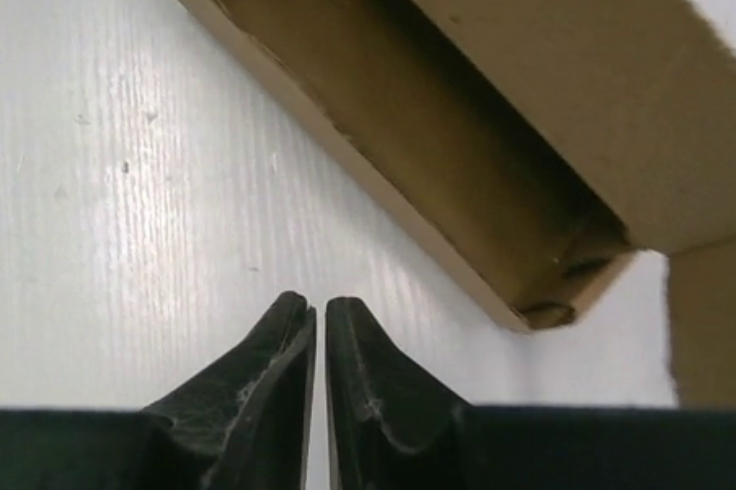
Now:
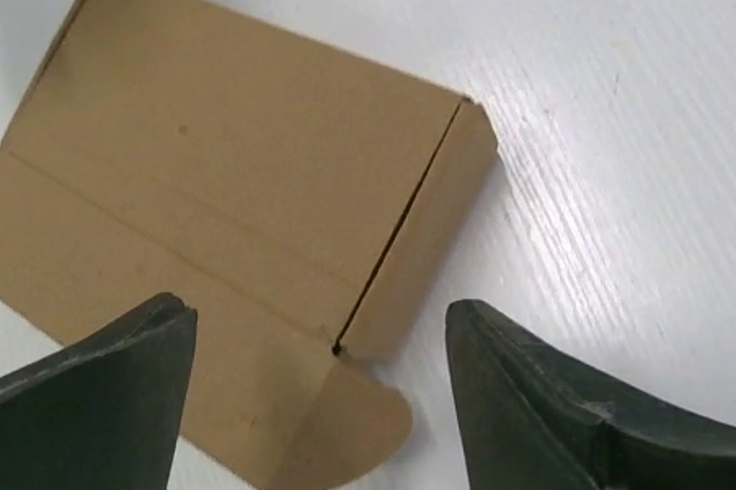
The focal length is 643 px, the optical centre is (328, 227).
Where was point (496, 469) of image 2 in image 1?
on the gripper
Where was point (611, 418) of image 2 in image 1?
on the gripper
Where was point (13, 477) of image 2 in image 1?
on the gripper
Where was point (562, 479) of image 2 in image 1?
on the gripper
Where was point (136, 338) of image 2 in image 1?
on the gripper
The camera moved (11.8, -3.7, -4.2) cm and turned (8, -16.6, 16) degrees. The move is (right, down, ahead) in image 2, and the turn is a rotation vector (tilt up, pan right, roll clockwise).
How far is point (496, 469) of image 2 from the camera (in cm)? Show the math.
In image 1: it moves with the camera, so can't triangulate
Estimated depth ≈ 11.0 cm
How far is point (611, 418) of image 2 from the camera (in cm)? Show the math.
In image 1: it moves with the camera, so can't triangulate
Estimated depth ≈ 7.7 cm
